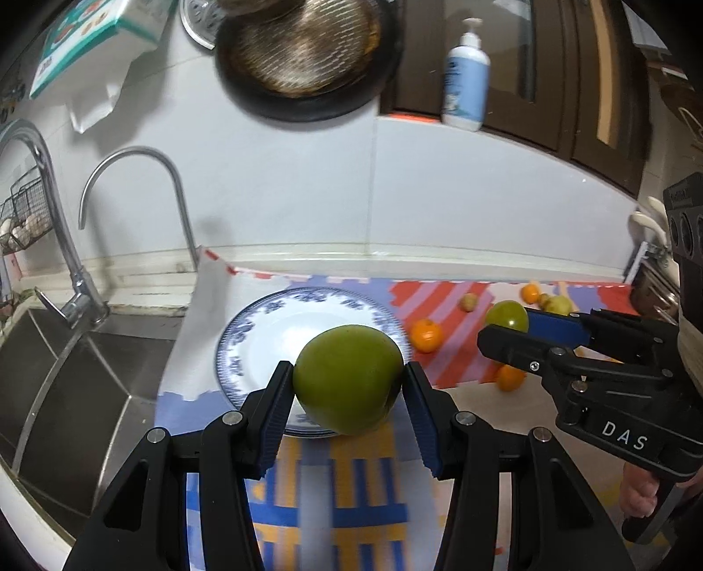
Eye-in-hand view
- Work out whether the large green apple @ 347,371 or the blue-patterned white plate @ 269,332 is the more distant one. Format: JSON
- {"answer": "blue-patterned white plate"}
- How broad is the large green apple @ 347,371? Measure in centimetres. No need to be exact. Format: JSON
- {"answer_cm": 4}
- The blue-patterned white plate @ 269,332 to the large green apple @ 347,371, how far? Measure in centimetres. No need to be exact. Format: JSON
- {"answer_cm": 24}
